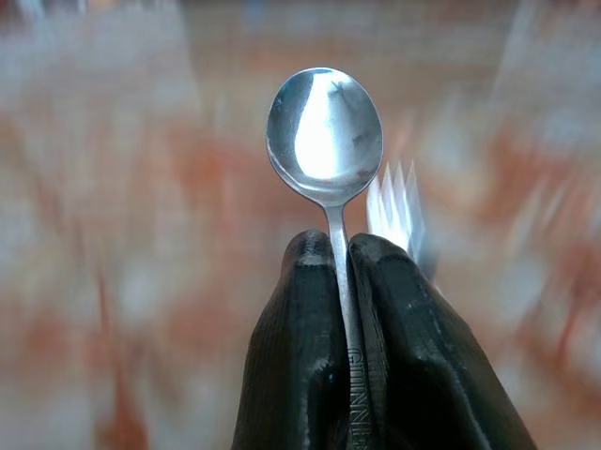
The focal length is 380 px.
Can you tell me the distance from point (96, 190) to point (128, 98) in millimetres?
124

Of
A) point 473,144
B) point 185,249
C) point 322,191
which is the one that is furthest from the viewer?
point 473,144

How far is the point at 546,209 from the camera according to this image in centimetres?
16.4

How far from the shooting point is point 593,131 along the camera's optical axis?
0.729ft

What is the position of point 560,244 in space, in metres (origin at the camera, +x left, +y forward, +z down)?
(-0.101, 0.147, 0.008)

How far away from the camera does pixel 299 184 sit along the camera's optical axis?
0.09 m

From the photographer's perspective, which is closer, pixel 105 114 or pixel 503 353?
pixel 503 353

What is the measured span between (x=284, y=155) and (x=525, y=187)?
5.50 inches

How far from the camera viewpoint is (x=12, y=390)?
0.349ft

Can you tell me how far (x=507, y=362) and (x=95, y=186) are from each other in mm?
190

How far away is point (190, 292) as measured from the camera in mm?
132

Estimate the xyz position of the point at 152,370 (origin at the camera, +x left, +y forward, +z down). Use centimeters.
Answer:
(4.3, 10.9, 4.3)

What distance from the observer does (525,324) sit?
11.9cm

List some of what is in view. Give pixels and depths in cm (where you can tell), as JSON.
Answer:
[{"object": "spoon", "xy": [324, 126], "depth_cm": 9.2}, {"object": "fork", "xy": [395, 208]}]

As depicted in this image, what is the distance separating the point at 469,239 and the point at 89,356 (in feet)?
0.46

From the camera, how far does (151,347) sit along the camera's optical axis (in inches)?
4.53

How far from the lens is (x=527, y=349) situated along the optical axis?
11.2 cm

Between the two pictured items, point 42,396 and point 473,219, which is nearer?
point 42,396
